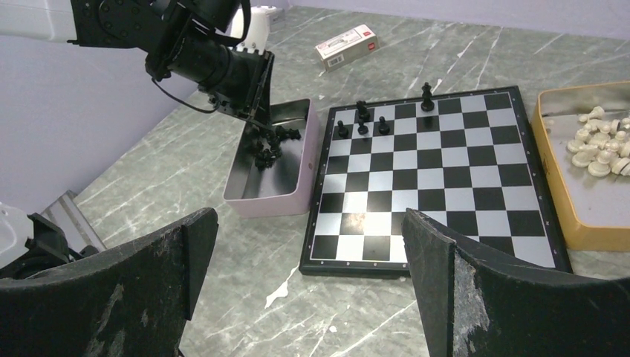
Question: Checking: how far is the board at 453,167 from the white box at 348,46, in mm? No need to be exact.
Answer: 332 mm

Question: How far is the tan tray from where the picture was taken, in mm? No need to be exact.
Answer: 351 mm

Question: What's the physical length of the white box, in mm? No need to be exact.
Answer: 113 mm

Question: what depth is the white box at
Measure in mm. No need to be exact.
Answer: 611 mm

